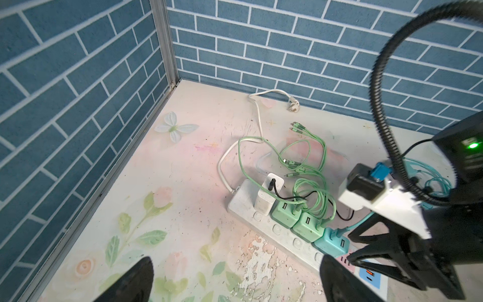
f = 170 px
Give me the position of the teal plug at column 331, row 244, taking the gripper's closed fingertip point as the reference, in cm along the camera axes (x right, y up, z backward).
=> 15.8, -7.0, -18.1
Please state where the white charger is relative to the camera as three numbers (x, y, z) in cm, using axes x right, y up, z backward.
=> 5.3, -6.4, -30.6
